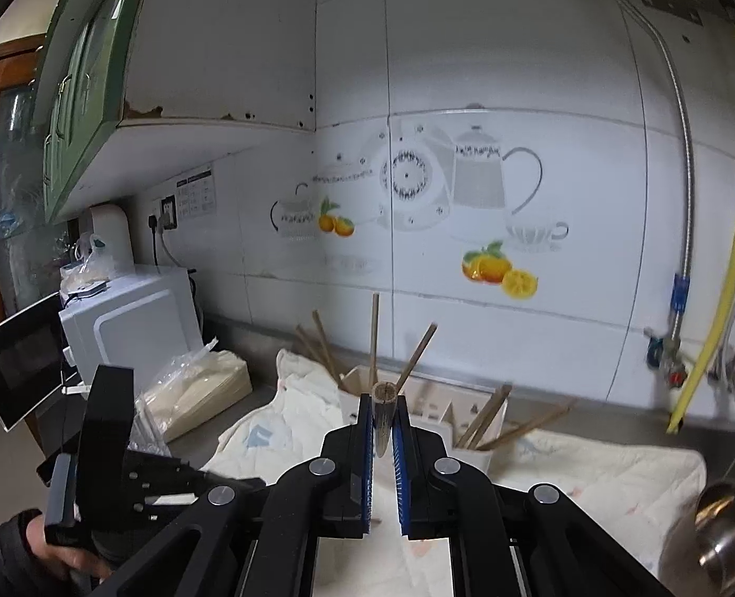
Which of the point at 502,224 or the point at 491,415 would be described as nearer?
the point at 491,415

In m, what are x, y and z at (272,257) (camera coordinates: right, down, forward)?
(-0.172, -0.077, 0.566)

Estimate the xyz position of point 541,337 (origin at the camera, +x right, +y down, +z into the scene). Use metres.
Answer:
(0.222, 0.047, 0.369)

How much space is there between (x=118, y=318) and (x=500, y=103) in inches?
26.94

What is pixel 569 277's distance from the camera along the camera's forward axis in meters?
0.331

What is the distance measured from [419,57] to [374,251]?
28.8 cm

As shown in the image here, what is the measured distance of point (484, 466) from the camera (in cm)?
30.4

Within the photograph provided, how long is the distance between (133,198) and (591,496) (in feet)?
4.391

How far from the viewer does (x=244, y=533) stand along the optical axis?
58 millimetres

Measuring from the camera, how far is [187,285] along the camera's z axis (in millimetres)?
599

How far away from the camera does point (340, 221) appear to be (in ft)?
1.548

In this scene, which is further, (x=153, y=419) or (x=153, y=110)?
(x=153, y=419)

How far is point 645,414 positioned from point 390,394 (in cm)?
42.4

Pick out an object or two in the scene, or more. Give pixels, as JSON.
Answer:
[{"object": "holder", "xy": [432, 413]}]

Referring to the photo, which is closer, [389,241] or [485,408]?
[485,408]

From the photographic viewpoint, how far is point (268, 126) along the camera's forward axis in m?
0.370

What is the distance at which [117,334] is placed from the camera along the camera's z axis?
1.515 ft

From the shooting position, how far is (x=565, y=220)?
1.035 feet
